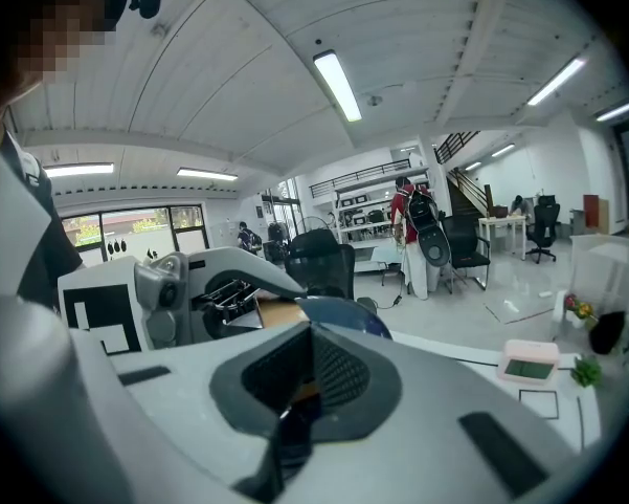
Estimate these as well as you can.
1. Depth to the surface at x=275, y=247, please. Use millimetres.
About 5393 millimetres
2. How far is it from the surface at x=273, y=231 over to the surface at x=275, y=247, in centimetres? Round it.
About 59 centimetres
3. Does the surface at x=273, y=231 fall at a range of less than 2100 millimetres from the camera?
No
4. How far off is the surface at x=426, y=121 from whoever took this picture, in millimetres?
About 2223 millimetres
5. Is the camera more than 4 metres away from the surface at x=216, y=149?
No
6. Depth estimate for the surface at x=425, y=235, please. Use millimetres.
About 1550 millimetres
